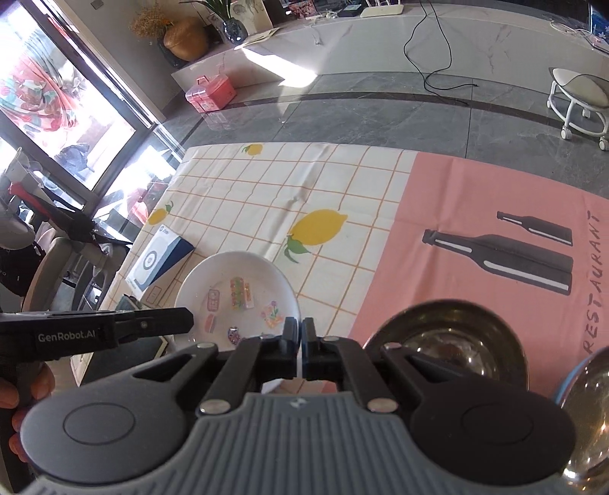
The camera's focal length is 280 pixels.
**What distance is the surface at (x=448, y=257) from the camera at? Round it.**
Approximately 26 centimetres.

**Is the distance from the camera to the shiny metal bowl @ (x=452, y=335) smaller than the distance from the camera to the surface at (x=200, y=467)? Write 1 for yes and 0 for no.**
0

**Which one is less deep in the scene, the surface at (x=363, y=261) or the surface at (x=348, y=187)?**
The surface at (x=363, y=261).

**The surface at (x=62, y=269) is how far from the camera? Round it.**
Approximately 87 centimetres.

